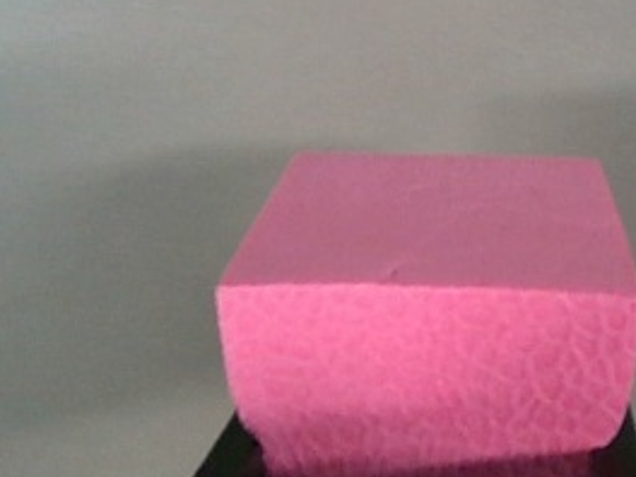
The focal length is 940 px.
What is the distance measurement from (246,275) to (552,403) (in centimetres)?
4.7

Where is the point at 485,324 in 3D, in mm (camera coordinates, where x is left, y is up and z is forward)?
(-23, -12, 130)

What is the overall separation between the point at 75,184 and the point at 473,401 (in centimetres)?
20.8

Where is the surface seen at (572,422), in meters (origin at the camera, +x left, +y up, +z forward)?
(-0.036, -0.026, 0.133)

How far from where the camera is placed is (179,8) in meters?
0.296

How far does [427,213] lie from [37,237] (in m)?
0.196

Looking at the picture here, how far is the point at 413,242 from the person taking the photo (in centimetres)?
14.4

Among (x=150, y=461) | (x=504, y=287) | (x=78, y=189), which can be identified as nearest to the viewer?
(x=504, y=287)

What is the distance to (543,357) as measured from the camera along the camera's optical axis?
13.0 cm

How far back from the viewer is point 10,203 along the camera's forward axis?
0.317m

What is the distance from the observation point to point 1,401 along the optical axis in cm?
33.6

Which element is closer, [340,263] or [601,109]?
[340,263]

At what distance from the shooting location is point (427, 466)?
0.460 feet

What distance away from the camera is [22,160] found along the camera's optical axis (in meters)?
0.312

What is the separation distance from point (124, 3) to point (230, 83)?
4.0cm

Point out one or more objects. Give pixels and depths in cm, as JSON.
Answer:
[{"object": "pink block", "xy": [430, 338], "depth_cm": 13.2}]

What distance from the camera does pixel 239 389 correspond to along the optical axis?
0.142 metres

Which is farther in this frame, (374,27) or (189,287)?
(189,287)
